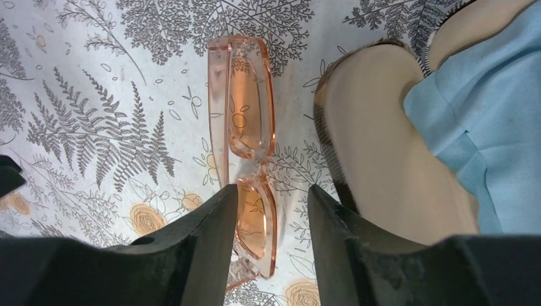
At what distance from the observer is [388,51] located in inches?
4.45

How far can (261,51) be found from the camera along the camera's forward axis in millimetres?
148

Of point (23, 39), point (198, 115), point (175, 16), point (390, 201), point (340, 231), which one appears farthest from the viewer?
point (23, 39)

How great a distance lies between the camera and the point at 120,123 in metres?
0.204

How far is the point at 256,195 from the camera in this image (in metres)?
0.183

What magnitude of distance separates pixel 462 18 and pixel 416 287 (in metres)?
0.124

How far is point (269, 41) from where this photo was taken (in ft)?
0.484

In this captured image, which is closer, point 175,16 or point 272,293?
point 175,16

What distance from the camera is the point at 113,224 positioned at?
25.3cm

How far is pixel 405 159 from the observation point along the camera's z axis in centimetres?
12.0

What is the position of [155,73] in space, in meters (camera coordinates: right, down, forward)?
(-0.076, -0.054, 0.178)

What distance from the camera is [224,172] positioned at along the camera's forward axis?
0.183 metres

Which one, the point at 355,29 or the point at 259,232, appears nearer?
the point at 355,29

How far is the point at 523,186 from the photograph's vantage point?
120 millimetres

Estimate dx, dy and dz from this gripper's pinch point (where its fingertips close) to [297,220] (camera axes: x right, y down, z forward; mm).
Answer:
(17, 25, 36)

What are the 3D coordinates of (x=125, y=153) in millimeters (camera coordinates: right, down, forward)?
(-115, -2, 214)

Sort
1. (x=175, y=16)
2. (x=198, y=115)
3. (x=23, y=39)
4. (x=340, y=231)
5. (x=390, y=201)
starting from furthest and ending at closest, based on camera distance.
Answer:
(x=23, y=39)
(x=198, y=115)
(x=175, y=16)
(x=390, y=201)
(x=340, y=231)

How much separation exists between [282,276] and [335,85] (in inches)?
6.29

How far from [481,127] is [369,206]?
6.1cm

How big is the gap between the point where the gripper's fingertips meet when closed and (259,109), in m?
0.048

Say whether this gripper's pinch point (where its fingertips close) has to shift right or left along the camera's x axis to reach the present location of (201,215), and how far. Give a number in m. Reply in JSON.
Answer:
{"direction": "left", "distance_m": 0.025}

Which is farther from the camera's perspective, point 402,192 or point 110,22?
point 110,22

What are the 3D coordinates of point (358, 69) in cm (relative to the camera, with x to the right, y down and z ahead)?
(3.3, -3.3, 10.5)

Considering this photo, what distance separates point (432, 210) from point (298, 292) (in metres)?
0.128

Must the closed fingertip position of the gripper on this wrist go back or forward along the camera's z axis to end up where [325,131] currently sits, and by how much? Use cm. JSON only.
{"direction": "back", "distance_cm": 4.7}

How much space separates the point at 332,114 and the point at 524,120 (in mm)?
80
